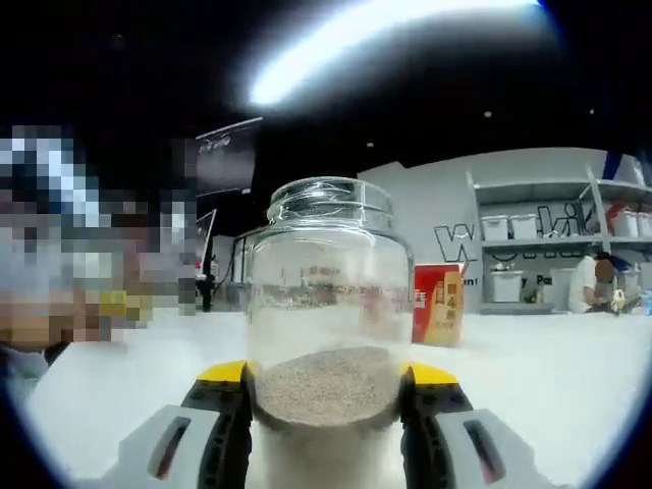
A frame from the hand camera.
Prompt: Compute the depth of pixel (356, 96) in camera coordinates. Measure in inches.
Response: 66.0 in or so.

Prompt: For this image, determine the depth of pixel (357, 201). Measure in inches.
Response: Pixel (357, 201) sits about 3.1 in away.

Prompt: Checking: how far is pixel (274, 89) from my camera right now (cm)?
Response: Its depth is about 145.5 cm.

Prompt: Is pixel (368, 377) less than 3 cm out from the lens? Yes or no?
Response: No.

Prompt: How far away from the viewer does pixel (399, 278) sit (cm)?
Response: I'd estimate 7.9 cm.

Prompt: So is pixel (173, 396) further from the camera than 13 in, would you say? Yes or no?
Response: No.

